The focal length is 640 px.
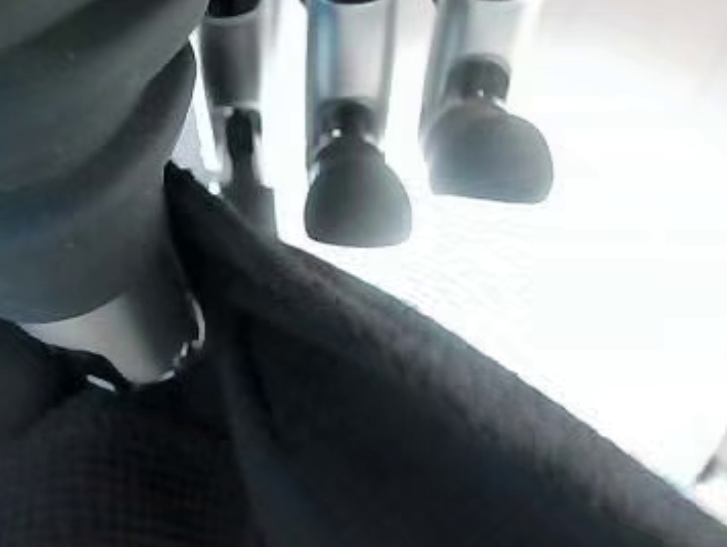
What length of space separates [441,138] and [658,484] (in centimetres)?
9.4

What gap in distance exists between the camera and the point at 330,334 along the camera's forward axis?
0.263 feet

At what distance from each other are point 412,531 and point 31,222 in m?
0.049

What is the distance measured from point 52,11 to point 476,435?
56mm

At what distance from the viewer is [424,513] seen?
2.54 inches

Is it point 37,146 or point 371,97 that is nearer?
point 37,146

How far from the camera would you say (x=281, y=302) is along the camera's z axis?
83mm

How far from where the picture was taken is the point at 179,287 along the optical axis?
84 millimetres

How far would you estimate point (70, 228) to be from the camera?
0.207 feet

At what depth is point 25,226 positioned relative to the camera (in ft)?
0.200

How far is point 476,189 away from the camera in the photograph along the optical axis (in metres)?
0.144

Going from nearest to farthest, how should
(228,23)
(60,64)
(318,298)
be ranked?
1. (60,64)
2. (318,298)
3. (228,23)

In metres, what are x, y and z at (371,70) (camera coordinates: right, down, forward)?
(0.001, -0.044, 0.146)

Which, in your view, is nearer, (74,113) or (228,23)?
(74,113)

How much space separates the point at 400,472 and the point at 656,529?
2.3cm

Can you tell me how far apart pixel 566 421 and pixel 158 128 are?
0.177ft

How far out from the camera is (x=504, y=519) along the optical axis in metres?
0.063

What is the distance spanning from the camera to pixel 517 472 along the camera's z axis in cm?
6.6

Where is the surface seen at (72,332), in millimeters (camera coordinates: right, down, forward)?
(-37, 7, 77)

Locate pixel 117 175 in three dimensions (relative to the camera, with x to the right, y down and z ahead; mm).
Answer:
(-25, -10, 64)

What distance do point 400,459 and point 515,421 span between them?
12 millimetres

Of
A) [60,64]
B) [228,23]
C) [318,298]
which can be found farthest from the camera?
[228,23]

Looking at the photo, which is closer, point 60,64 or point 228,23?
point 60,64
